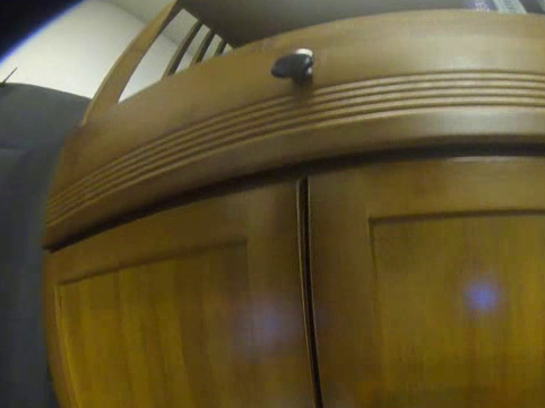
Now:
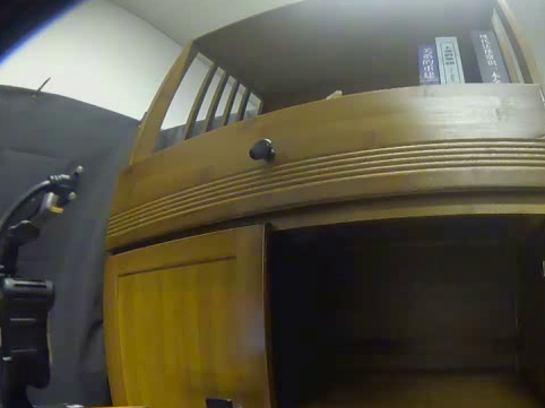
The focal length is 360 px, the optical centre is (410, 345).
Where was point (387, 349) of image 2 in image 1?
hidden
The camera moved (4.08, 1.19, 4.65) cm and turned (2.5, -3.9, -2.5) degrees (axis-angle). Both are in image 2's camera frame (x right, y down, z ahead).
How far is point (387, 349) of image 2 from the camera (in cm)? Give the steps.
Match in image 1: hidden, so can't triangulate
Depth by eye ≈ 72.0 cm
